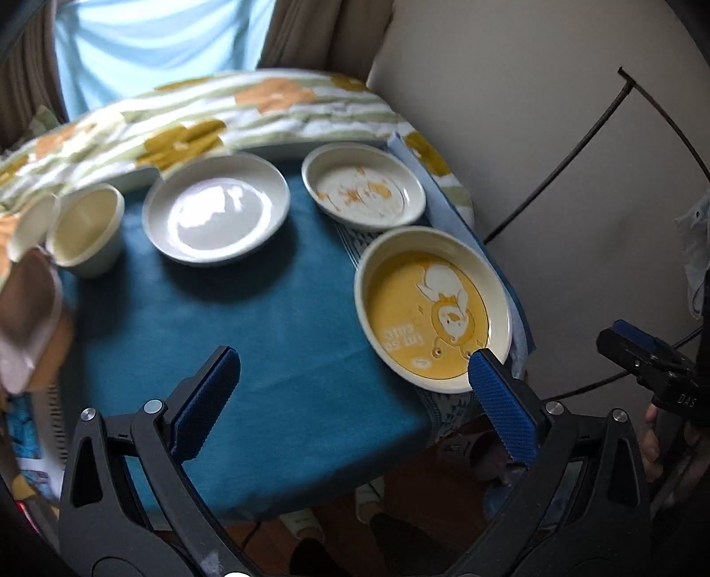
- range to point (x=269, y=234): 292 millimeters
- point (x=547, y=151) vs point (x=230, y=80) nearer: point (x=547, y=151)
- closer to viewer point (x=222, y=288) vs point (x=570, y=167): point (x=222, y=288)
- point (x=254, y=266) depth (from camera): 299 millimeters
